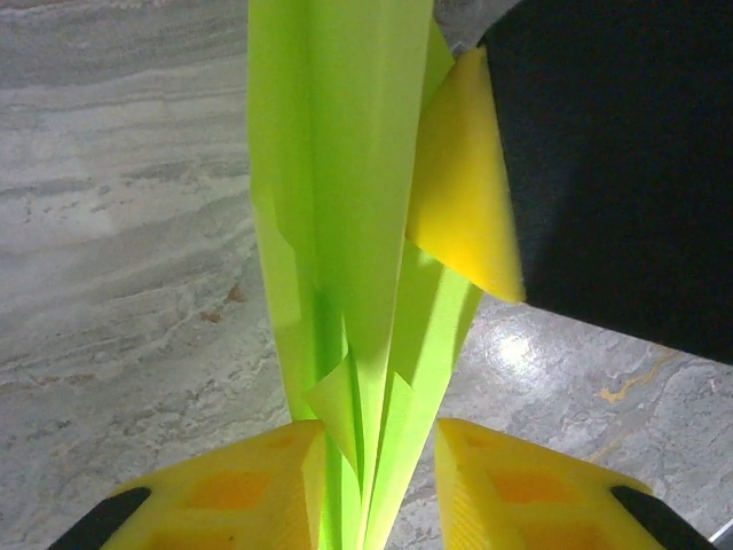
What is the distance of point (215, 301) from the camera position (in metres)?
0.11

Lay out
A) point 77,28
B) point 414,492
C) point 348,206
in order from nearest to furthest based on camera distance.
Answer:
point 348,206 → point 77,28 → point 414,492

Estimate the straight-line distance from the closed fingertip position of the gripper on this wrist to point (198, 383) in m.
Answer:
0.05

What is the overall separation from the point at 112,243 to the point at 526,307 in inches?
4.43

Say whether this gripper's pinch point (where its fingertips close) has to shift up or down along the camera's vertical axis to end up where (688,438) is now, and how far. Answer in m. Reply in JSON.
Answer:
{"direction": "down", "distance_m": 0.025}

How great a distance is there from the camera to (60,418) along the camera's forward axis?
0.10m

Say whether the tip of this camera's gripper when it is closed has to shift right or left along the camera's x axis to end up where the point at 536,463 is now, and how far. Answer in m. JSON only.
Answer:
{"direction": "right", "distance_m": 0.025}

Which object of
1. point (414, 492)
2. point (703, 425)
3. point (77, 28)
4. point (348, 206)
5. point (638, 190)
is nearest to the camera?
point (638, 190)

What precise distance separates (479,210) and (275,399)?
0.256 ft

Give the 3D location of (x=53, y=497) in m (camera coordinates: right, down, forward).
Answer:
(-0.073, 0.051, 0.102)

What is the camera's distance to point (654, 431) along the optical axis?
6.26 inches

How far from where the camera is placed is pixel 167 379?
107mm

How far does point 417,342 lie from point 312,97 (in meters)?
0.05

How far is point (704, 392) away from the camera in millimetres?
165

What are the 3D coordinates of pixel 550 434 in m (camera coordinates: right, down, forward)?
(0.058, 0.051, 0.145)

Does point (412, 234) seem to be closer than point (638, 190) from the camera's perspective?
No

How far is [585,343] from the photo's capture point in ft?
0.47

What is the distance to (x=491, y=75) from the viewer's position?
57 millimetres

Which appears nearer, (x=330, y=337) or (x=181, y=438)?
(x=330, y=337)

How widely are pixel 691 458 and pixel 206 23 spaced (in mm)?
212

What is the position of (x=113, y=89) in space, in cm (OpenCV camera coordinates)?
(-5.7, -4.1, 9.8)

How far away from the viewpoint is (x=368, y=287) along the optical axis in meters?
0.08

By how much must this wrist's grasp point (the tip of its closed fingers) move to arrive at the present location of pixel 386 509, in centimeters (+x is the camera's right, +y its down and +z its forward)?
(0.2, 1.8, 0.8)

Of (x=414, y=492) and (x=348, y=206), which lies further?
(x=414, y=492)

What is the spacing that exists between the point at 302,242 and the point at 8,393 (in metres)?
0.08

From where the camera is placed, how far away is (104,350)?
0.336ft
